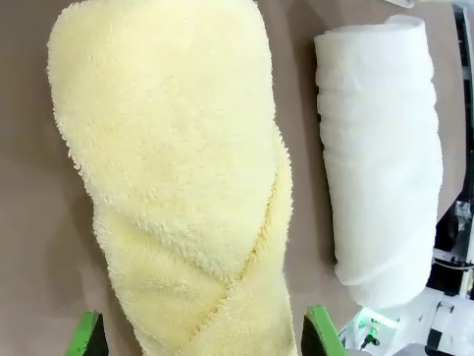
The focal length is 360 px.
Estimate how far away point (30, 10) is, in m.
0.12
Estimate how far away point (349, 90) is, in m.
0.20
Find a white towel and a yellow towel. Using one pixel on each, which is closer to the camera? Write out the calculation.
White towel: at (381, 154), depth: about 20.3 cm
Yellow towel: at (181, 204), depth: about 11.0 cm
Comparison: 11.0 < 20.3
Closer to the camera: yellow towel
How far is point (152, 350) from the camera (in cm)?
14.0
